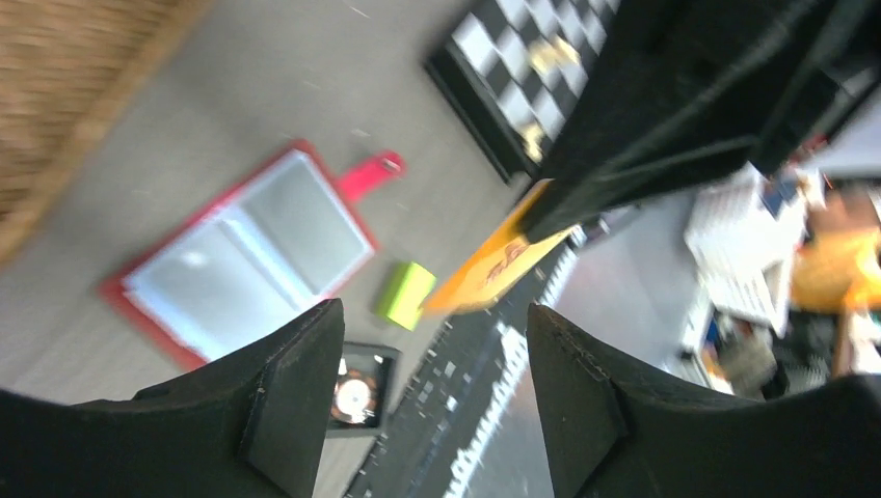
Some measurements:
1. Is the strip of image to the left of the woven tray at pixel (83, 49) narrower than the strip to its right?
Yes
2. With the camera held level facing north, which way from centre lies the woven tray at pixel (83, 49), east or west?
West
